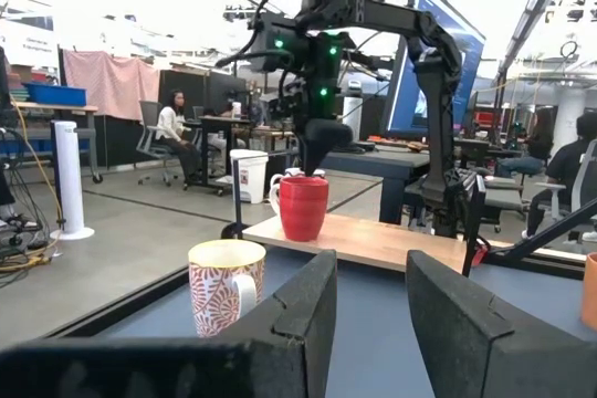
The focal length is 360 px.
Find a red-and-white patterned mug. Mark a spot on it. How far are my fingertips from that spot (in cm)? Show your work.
Where the fingertips would meet: pixel (373, 265), depth ≈ 11.0 cm
Red-and-white patterned mug: pixel (228, 260), depth ≈ 38.5 cm
Forward = object depth − fingertip depth = 38.5 − 11.0 = 27.5 cm
Right of the fingertips ≈ -13.1 cm
Down from the fingertips ≈ 4.3 cm
Distance = √(forward² + right² + down²) = √(27.5² + (-13.1)² + 4.3²) = 30.8 cm
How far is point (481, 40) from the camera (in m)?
1.394
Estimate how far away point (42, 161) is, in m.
3.631
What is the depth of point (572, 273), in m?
0.692
